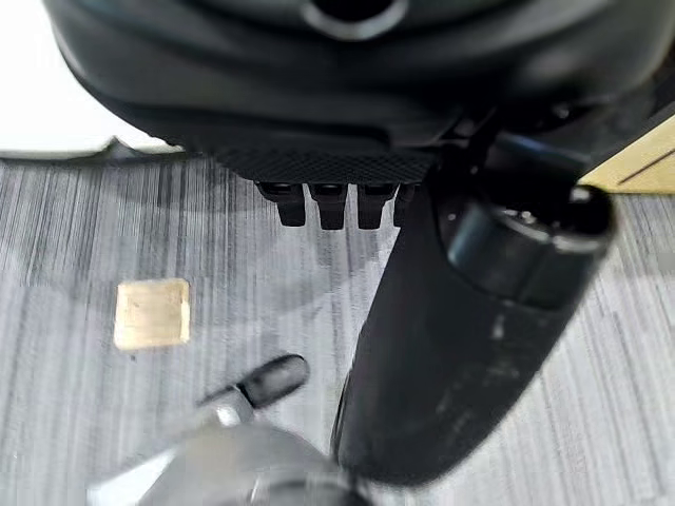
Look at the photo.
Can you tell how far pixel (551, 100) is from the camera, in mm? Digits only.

46

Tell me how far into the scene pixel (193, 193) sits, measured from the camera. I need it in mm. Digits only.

659

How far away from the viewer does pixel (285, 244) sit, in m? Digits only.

0.660

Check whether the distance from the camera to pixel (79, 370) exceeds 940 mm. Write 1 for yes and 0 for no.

0

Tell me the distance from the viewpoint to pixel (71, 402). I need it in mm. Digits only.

546

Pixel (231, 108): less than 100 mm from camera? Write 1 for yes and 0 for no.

1

